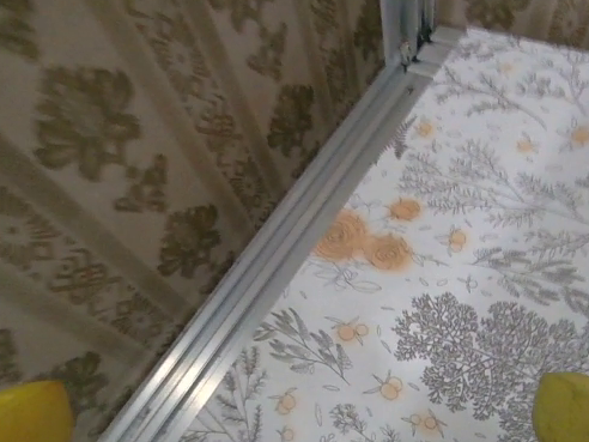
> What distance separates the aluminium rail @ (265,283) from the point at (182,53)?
Somewhere around 18 cm.
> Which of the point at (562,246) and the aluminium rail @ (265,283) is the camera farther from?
The aluminium rail @ (265,283) is further.
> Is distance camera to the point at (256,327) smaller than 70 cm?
Yes.
